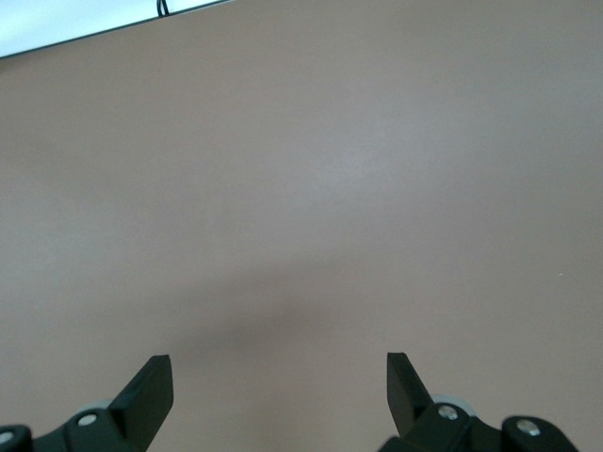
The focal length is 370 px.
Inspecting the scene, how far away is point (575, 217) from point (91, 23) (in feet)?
2.878

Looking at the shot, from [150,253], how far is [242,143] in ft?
0.817

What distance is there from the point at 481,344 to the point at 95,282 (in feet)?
2.241

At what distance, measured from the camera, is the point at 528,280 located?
0.618 meters

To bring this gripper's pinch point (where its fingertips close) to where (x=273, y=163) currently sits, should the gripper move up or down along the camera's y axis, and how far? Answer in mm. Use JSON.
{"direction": "up", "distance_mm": 168}

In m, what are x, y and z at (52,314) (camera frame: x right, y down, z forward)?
(-0.447, 0.154, 0.642)

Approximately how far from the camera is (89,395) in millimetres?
651

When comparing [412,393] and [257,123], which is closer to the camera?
[412,393]

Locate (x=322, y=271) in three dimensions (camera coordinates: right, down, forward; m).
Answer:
(0.032, 0.076, 0.626)

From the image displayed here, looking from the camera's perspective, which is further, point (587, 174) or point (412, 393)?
point (587, 174)

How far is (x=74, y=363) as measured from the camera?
0.648m

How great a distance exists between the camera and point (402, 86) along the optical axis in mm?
602

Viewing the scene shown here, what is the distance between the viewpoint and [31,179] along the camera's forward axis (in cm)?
62.8

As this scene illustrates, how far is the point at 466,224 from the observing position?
61.5 cm

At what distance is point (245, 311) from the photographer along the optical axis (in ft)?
2.080

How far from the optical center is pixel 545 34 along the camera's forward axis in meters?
0.591

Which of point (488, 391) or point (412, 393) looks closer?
point (412, 393)

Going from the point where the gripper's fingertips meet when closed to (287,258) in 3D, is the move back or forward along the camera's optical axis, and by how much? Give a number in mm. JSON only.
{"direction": "forward", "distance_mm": 462}

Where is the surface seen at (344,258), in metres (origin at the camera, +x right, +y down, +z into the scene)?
(0.069, 0.053, 0.623)

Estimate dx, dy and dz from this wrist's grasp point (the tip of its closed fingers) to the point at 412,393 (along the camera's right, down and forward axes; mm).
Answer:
(46, -6, -47)

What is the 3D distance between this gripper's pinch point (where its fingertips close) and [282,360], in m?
0.506

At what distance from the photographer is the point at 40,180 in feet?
2.059

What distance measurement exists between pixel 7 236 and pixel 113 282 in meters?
0.204

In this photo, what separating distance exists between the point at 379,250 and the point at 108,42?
57.8cm

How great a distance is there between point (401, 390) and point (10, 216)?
0.751 metres
